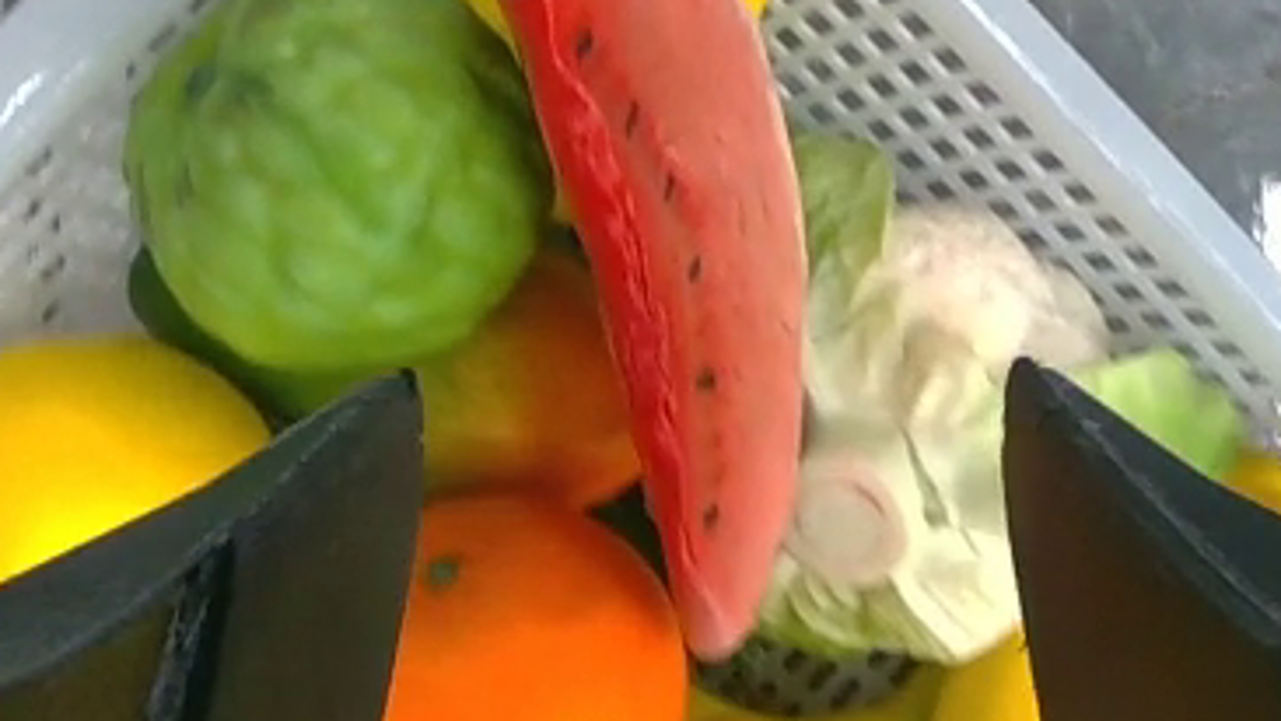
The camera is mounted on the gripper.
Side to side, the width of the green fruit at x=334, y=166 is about seven centimetres.
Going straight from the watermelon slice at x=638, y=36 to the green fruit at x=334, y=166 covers five centimetres.
